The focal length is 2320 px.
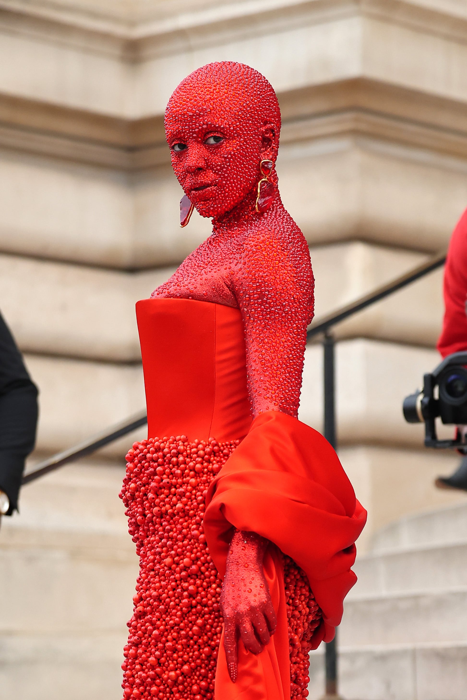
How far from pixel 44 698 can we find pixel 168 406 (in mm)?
5711

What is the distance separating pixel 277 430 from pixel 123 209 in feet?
28.4

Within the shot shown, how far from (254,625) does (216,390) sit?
1.93 feet

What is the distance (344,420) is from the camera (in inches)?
437

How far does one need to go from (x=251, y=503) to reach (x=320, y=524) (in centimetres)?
18

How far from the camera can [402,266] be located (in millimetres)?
11696

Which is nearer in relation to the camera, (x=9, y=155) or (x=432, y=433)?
(x=432, y=433)

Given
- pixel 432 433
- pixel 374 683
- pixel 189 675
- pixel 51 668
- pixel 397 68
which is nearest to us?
pixel 189 675

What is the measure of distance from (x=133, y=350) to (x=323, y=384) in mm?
3198

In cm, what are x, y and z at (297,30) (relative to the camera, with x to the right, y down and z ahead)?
(32, -162, 1180)

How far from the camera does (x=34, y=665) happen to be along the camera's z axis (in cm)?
978

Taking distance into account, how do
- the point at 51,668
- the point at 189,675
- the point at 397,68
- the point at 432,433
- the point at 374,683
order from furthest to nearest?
the point at 397,68 → the point at 51,668 → the point at 374,683 → the point at 432,433 → the point at 189,675

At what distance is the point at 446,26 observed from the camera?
477 inches

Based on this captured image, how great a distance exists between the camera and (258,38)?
1194 centimetres

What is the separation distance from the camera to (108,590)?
1066 cm

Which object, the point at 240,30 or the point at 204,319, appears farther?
the point at 240,30

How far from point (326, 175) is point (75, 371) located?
165 centimetres

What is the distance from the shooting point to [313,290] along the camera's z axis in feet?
14.6

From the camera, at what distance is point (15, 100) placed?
11719 mm

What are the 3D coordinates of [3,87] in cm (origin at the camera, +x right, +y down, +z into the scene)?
(-115, -131, 1160)

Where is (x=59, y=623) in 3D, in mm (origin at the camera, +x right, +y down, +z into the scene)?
(-779, 1223, 10407)

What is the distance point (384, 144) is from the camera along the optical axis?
38.5 ft

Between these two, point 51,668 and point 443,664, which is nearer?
point 443,664
